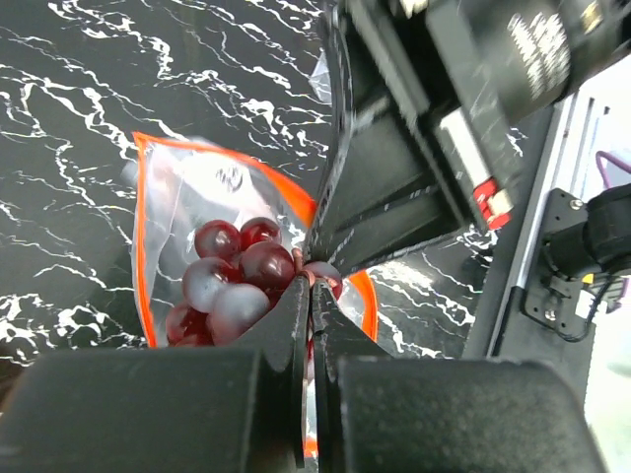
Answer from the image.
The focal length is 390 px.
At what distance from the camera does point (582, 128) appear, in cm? 60.4 cm
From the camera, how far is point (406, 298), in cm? 44.4 cm
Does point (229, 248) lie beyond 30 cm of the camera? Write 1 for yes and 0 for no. 0
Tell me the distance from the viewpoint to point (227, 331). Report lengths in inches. 4.9 in
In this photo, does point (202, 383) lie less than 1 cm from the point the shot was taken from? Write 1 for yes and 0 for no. 0
